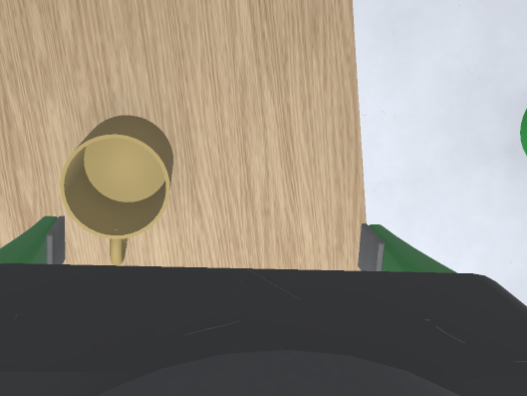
The mug at column 119, row 181 is positioned to the gripper's left.
Measured against the claw, pixel column 25, row 207 lies left.
Along the gripper's pointing direction, the mug at column 119, row 181 lies ahead of the fingertips by 33.4cm.
Your fingertips get to pixel column 504, row 20 if you move the hand 27.4cm to the right, 6.7cm up and 33.2cm forward.
Pixel column 25, row 207 lies ahead of the gripper tips, along the gripper axis, by 33.9cm.
From the fingertips, the distance to pixel column 51, row 188 comes to 37.3cm.
